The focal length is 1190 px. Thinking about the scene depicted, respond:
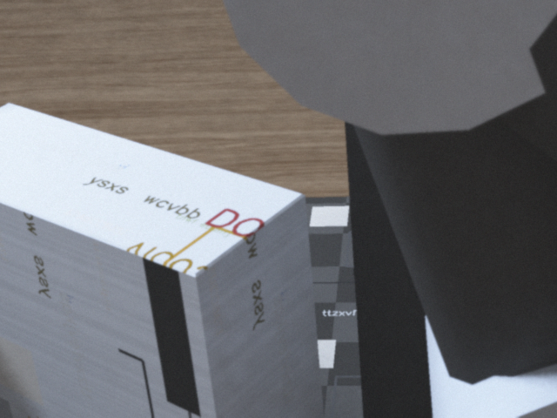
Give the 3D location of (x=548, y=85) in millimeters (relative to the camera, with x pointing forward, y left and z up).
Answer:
(261, -60, 27)

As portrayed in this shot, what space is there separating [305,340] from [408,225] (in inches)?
5.83

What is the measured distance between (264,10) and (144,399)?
8.77 inches

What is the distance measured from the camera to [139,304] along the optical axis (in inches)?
16.33

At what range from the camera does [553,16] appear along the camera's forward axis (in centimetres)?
25.4

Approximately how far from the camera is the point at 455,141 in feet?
0.944

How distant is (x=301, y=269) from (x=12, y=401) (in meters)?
0.155

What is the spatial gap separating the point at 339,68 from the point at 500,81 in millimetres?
36

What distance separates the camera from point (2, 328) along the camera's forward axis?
0.486 metres

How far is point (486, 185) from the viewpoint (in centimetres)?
29.3

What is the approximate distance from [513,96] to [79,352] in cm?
24.5

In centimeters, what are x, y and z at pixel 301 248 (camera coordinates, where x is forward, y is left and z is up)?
(43.4, -0.8, -1.4)

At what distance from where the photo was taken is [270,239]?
1.365ft

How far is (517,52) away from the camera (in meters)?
0.259

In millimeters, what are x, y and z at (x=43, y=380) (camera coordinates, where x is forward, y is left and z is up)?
(484, 96, -70)

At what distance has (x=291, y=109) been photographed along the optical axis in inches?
111.27

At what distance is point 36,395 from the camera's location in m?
0.494
